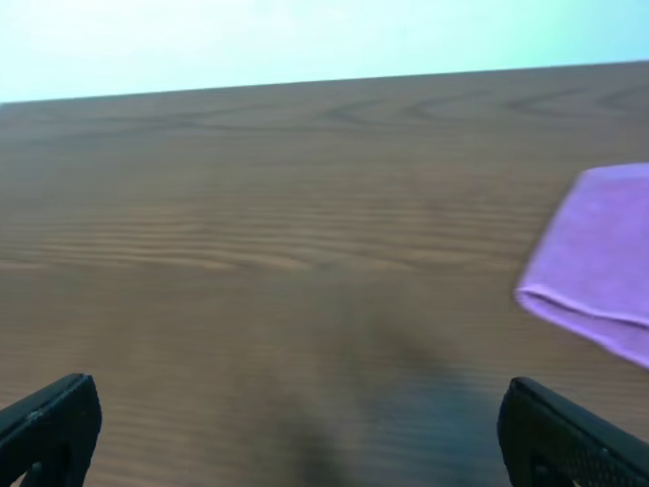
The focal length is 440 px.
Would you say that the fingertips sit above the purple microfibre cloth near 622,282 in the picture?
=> No.
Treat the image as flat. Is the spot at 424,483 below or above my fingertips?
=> Below.
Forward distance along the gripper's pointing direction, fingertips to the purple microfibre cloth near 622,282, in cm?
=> 17.3 cm.
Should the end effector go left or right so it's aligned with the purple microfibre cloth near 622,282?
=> Right.
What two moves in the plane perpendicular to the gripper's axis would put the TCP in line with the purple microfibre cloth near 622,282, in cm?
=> 21.4 cm to the right, then 7.4 cm down.
